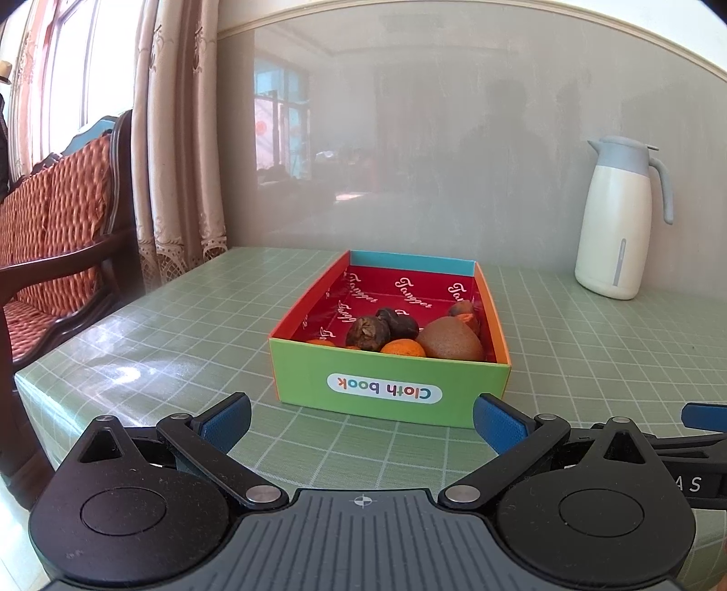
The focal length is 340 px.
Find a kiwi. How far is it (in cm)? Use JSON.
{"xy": [445, 337], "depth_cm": 27.2}
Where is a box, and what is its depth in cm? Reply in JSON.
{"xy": [329, 378], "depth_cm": 23.1}
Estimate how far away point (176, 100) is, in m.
0.535
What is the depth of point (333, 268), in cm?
37.6
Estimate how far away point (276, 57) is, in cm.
55.8
